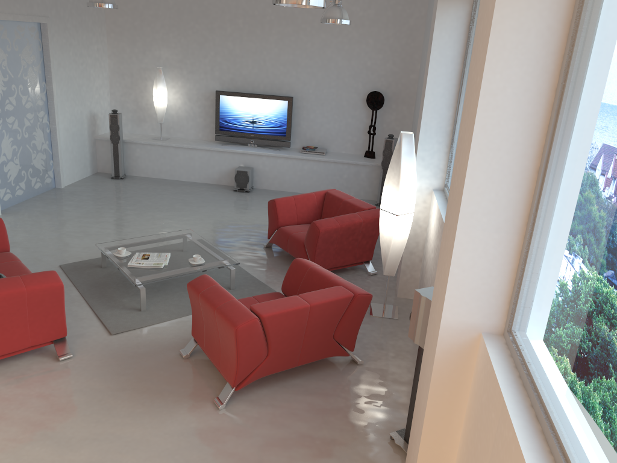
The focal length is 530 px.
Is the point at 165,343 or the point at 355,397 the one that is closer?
the point at 355,397

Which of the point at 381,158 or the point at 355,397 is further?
the point at 381,158

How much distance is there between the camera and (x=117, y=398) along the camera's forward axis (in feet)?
12.5

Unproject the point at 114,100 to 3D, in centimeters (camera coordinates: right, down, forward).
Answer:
(-357, -240, 982)

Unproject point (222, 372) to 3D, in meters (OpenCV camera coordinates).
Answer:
(-0.63, 1.03, 3.90)

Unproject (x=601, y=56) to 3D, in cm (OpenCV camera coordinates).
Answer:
(102, -61, 186)

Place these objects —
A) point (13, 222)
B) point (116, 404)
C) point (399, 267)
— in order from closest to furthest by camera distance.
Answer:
point (116, 404) → point (399, 267) → point (13, 222)

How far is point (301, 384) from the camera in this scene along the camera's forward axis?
4.10 metres

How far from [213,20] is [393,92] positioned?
3302mm

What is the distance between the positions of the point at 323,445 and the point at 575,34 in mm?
2751

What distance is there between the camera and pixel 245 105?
365 inches

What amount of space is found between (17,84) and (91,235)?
2.54 metres

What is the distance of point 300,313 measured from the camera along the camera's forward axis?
3748mm

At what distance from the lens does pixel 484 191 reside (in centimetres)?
239

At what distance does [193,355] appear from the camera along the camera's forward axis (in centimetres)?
437

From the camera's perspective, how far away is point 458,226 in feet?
8.05

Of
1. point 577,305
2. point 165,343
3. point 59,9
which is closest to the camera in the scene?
point 577,305

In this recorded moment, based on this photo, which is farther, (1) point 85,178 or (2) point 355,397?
(1) point 85,178

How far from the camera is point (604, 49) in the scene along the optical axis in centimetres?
184

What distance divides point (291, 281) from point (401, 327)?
1213 millimetres

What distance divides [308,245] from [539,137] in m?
3.69

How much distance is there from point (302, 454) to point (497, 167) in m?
2.18

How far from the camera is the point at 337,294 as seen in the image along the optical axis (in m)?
3.94
